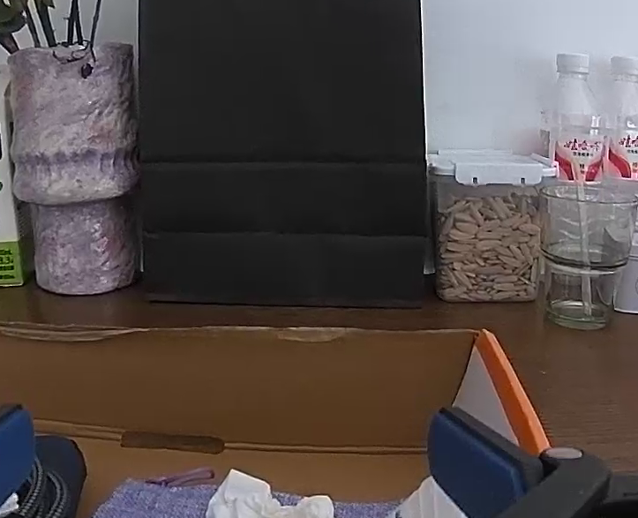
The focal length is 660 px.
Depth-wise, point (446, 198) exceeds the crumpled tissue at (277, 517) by 30.6 centimetres.
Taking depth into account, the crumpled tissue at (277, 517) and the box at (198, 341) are 11.0 centimetres apart.
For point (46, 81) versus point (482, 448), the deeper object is point (46, 81).
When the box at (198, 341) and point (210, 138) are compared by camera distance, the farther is point (210, 138).
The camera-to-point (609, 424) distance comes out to 36.6 centimetres.
